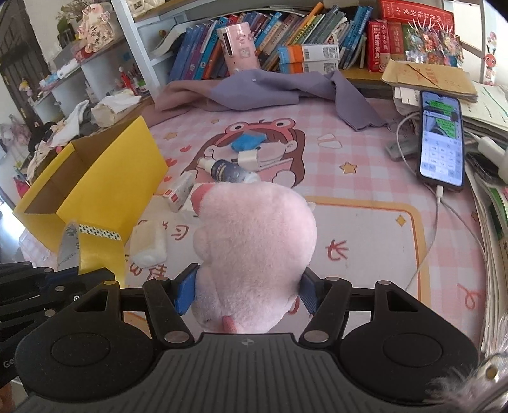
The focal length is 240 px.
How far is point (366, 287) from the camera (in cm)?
20.4
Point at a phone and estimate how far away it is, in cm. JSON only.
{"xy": [441, 138], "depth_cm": 24.1}
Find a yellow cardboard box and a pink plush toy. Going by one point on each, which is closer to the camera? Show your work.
Yellow cardboard box: pixel (101, 182), depth ≈ 28.0 cm
Pink plush toy: pixel (254, 241), depth ≈ 11.4 cm
Compare the depths: 11.4 < 28.0
Closer to the camera: pink plush toy
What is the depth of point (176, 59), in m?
0.64
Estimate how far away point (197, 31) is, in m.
0.55
